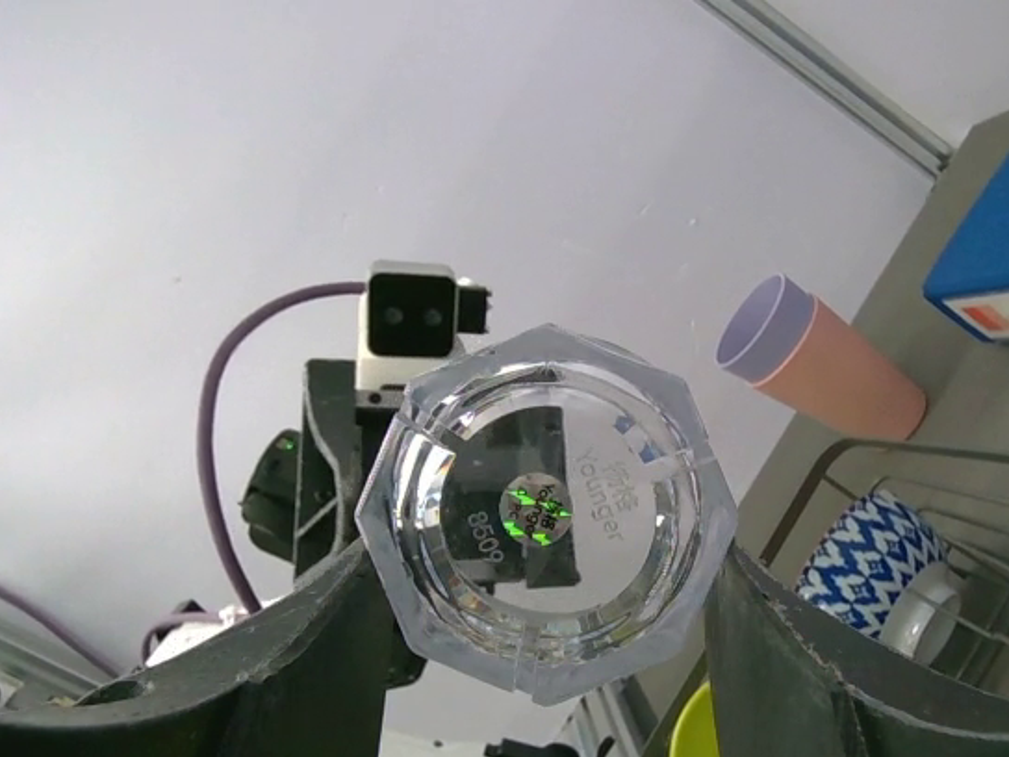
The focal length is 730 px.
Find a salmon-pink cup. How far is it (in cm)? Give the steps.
Location: (787, 342)
Edges: (738, 312), (914, 430)
Size in pixels = √((914 - 738)² + (430 - 312)²) = 212 px
Actual size ≈ 17.1 cm
Distance from the camera = focal length · actual size / size in pixels = 730 · 17.1 / 212 = 58.9 cm
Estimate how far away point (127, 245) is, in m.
0.76
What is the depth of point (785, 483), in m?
0.73
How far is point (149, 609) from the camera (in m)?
0.82
